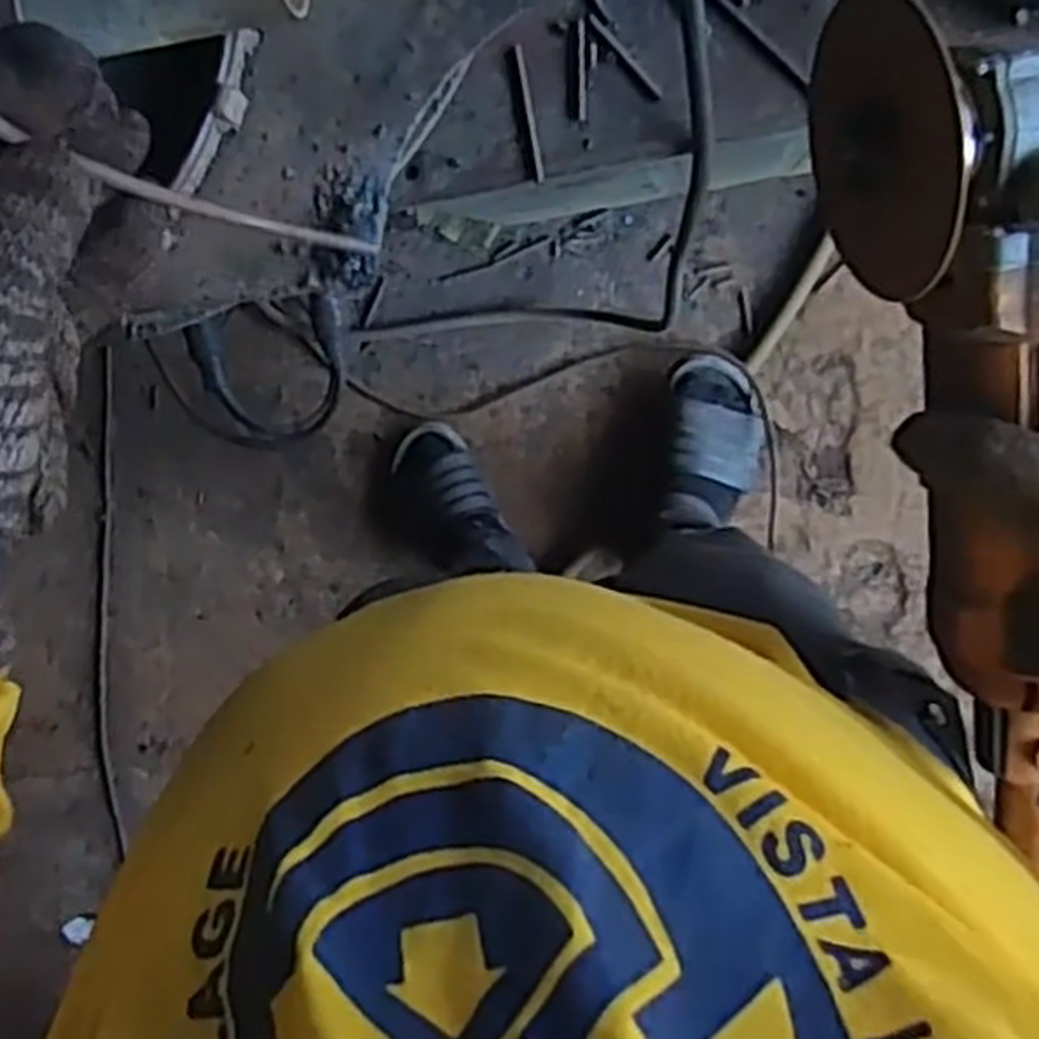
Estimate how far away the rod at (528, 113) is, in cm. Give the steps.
Edge pixels: (513, 45), (538, 182)
Real size ≈ 9.2 cm
Size in pixels = √((538 − 513)² + (182 − 45)²) = 139 px
Focal length ≈ 1110 px
Distance from the camera = focal length × real size ÷ size in pixels = 1110 × 9.2 ÷ 139 = 73.5 cm
